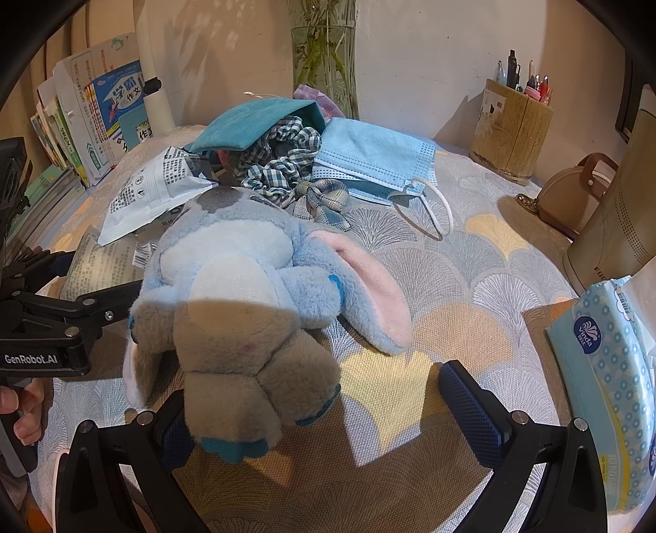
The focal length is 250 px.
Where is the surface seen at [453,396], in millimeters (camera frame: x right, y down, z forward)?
(56, 50, 97)

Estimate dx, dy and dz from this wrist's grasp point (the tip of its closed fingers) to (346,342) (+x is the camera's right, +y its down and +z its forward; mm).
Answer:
(7, -8, 0)

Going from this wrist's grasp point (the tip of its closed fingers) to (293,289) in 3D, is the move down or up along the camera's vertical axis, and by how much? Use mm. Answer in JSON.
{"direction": "up", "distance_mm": 36}

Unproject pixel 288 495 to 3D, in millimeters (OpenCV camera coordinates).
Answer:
(-19, 96, 85)

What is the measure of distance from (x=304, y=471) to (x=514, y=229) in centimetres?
25.0

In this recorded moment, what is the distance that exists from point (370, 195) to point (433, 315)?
4.20 inches

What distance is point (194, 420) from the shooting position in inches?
2.52

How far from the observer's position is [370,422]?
0.107m

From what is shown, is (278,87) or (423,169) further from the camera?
(278,87)

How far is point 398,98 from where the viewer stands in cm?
26.4

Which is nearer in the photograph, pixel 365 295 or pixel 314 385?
pixel 314 385

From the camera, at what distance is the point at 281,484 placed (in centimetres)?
8.8

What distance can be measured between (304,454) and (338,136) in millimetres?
209

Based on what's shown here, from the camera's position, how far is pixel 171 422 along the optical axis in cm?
6.4

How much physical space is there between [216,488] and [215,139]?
21.8cm

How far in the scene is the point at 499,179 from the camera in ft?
0.775

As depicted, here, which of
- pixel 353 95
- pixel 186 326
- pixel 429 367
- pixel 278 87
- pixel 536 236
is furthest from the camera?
pixel 278 87

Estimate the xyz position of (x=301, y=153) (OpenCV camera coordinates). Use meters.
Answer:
(-0.021, -0.098, 0.166)

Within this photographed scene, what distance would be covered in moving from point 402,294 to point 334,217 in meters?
0.075

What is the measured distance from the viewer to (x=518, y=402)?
106 millimetres

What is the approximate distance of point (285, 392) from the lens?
7.8cm

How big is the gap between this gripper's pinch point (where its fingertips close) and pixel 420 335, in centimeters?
5.0

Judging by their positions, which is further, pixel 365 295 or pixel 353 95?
pixel 353 95

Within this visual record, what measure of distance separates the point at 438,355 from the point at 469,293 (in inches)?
2.04

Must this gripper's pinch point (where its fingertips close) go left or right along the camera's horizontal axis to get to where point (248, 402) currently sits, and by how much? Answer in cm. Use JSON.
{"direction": "left", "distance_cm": 2.7}

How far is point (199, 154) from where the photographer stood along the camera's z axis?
0.520ft

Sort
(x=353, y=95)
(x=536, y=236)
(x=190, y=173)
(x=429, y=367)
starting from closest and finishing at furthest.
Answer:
(x=429, y=367), (x=190, y=173), (x=536, y=236), (x=353, y=95)
